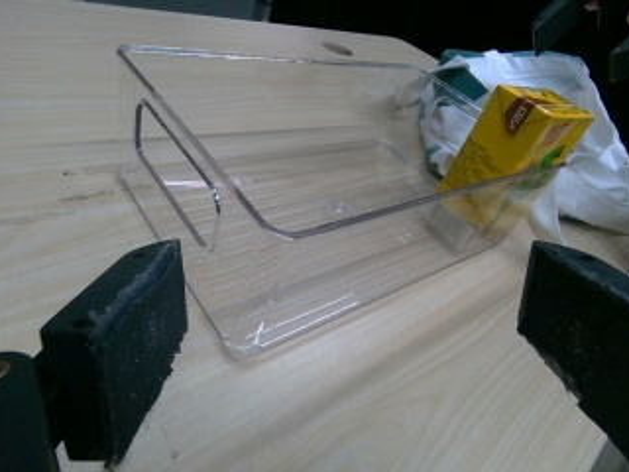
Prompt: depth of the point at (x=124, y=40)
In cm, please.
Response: ~42 centimeters

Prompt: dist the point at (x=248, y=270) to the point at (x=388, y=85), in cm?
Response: ~29 centimeters

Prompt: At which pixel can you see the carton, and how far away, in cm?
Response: (x=512, y=148), 27 centimeters

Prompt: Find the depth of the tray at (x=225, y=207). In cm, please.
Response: ~16 centimeters

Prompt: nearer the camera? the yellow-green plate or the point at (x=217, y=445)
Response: Not in view

